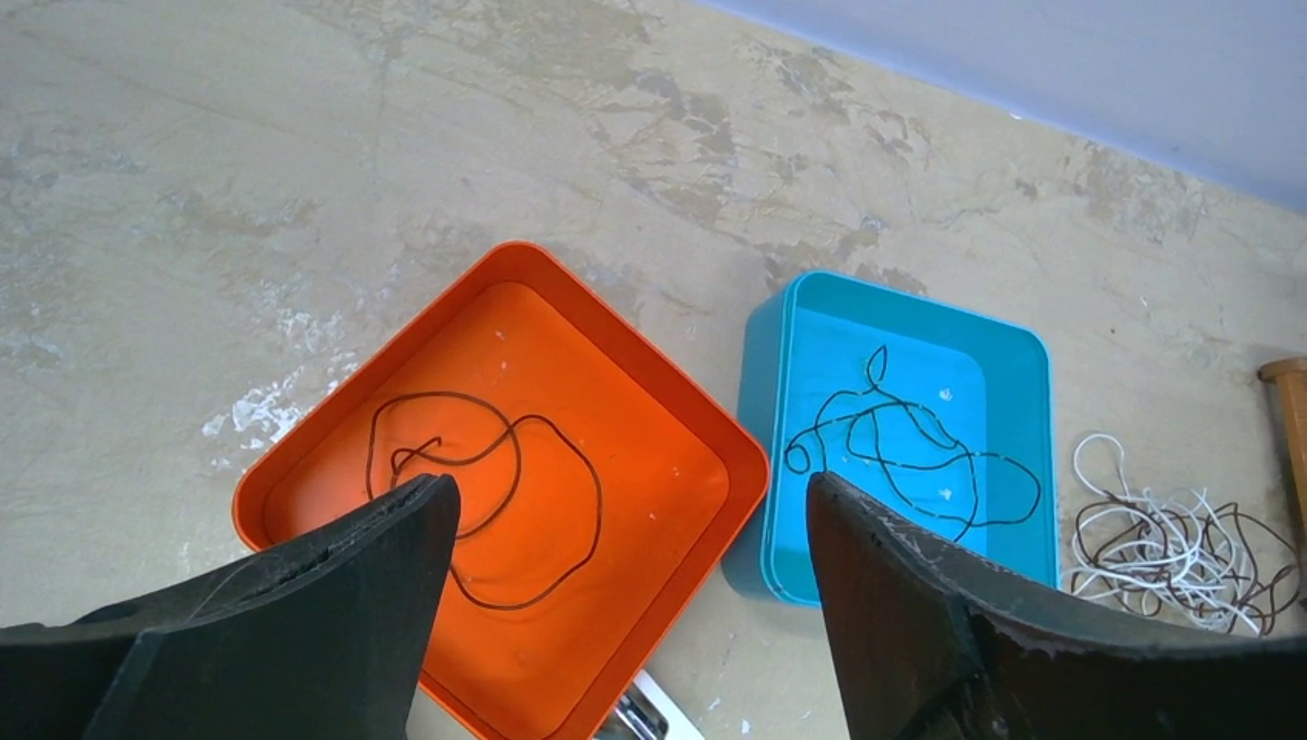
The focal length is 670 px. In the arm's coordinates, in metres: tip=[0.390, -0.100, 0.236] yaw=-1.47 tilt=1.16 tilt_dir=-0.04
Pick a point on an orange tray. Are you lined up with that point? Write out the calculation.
Orange tray: pixel (520, 339)
Spot straight below the gripper: (520, 545)
Offset right in the picture ≈ -0.008 m
Offset up in the picture ≈ 0.112 m
Picture right, in the arm's axes = (cos(yaw), sin(yaw)) = (cos(-1.47), sin(-1.47)) = (0.101, -0.995)
Picture up, in the arm's axes = (-sin(yaw), cos(yaw)) = (0.995, 0.101)
Move = offset right × picture right + offset up × picture up = -0.008 × (0.101, -0.995) + 0.112 × (0.995, 0.101) = (0.111, 0.019) m
Goal = tip + move = (0.390, -0.100) + (0.111, 0.019) = (0.501, -0.081) m
Length of the move = √(0.111² + 0.019²) = 0.113 m
Lined up (within 0.02 m)? 0.113 ≥ 0.02, so no
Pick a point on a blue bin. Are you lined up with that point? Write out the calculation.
Blue bin: pixel (959, 363)
Spot straight below the gripper: (520, 545)
Offset right in the picture ≈ 0.292 m
Offset up in the picture ≈ 0.129 m
Picture right, in the arm's axes = (cos(yaw), sin(yaw)) = (cos(-1.47), sin(-1.47)) = (0.101, -0.995)
Picture up, in the arm's axes = (-sin(yaw), cos(yaw)) = (0.995, 0.101)
Move = offset right × picture right + offset up × picture up = 0.292 × (0.101, -0.995) + 0.129 × (0.995, 0.101) = (0.158, -0.278) m
Goal = tip + move = (0.390, -0.100) + (0.158, -0.278) = (0.548, -0.378) m
Length of the move = √(0.158² + (-0.278)²) = 0.320 m
Lined up (within 0.02 m)? 0.320 ≥ 0.02, so no
